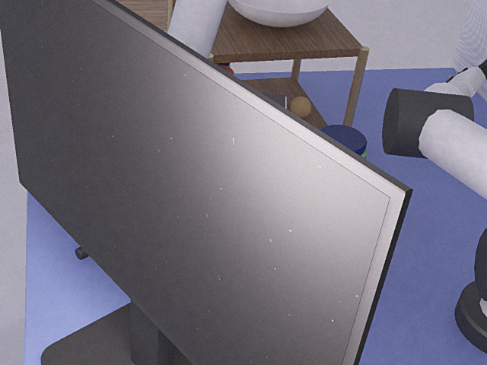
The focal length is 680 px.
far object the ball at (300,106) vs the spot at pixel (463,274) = ball at (300,106)
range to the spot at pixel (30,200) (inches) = 43.5
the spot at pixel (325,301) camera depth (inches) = 19.8
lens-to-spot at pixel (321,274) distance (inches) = 19.4
